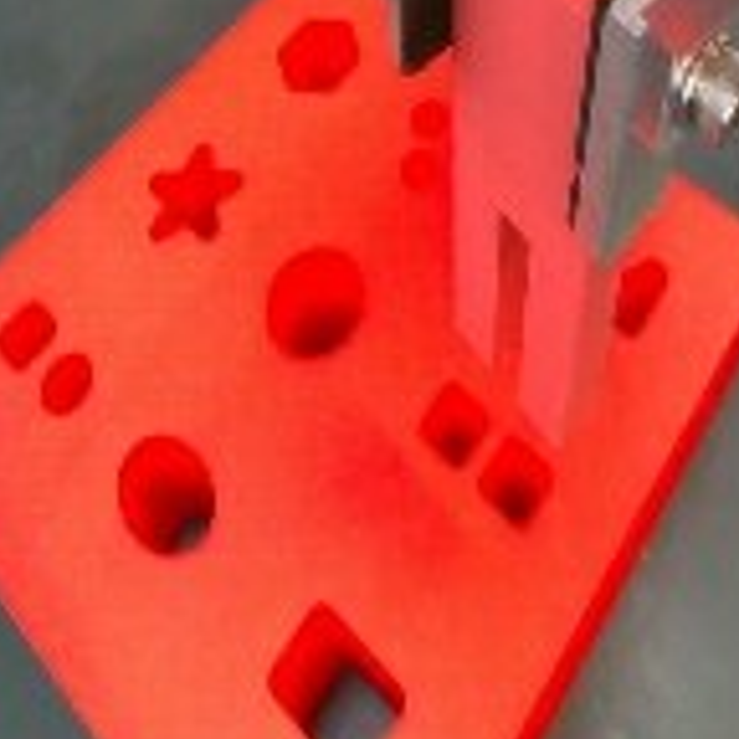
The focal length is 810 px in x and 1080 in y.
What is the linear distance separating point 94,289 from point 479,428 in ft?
0.480

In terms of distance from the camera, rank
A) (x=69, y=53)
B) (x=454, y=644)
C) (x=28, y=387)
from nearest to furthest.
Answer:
(x=454, y=644) → (x=28, y=387) → (x=69, y=53)

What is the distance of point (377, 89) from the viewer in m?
0.326

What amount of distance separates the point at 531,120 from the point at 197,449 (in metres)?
0.165

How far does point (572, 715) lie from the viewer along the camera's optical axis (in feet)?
0.884

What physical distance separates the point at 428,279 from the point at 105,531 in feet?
0.399

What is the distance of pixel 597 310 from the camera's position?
16.2 centimetres

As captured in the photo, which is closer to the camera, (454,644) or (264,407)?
(454,644)

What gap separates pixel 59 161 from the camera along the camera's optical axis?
14.89 inches

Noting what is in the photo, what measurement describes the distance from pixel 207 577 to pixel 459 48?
154 millimetres

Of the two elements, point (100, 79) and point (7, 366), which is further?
point (100, 79)

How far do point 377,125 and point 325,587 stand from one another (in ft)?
0.462

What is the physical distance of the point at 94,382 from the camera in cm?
29.0

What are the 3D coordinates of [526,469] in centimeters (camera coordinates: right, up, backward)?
(5.1, -2.4, -26.1)

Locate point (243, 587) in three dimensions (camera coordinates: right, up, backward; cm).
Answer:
(-3.7, -4.9, -25.2)

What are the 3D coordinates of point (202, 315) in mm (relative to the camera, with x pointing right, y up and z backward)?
(-58, 15, -294)

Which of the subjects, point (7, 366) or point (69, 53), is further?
point (69, 53)

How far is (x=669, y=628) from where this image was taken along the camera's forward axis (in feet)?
0.899

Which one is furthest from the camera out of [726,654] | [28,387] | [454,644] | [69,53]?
[69,53]

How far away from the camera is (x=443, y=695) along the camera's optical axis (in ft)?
0.755

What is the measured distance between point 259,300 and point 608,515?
0.438 feet

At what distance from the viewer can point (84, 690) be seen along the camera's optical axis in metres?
0.248

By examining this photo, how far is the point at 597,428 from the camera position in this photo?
253mm
